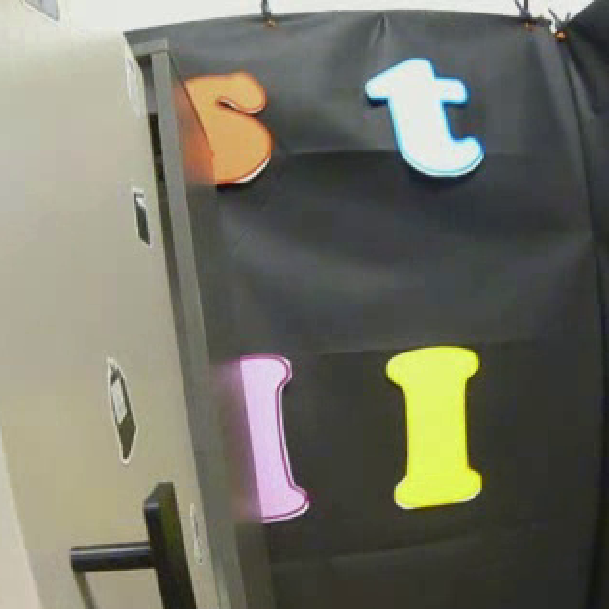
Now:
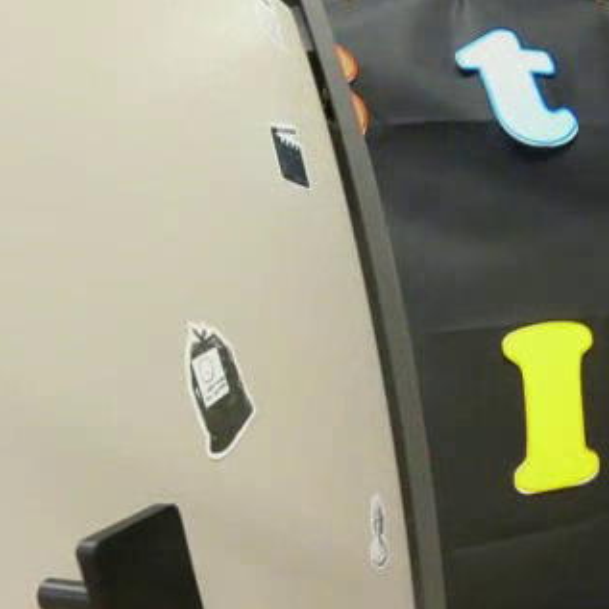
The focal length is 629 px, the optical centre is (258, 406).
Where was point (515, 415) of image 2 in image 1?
[397, 435]
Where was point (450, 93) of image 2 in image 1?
[355, 123]
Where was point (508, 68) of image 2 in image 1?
[418, 97]
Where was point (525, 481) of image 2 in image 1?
[405, 496]
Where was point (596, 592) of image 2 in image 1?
[478, 605]
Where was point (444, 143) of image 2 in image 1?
[347, 171]
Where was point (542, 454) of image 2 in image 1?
[423, 471]
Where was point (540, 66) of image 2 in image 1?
[453, 95]
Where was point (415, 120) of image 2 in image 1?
[318, 149]
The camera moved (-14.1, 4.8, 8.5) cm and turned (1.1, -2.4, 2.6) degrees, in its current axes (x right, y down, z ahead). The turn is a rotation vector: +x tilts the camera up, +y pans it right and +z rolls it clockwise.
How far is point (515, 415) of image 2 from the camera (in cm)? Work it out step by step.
Same point in image 1: (397, 435)
Lens distortion: too large to triangulate
Depth ≈ 101.1 cm
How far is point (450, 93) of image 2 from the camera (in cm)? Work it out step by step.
Same point in image 1: (355, 123)
Lens distortion: too large to triangulate
Depth ≈ 93.5 cm
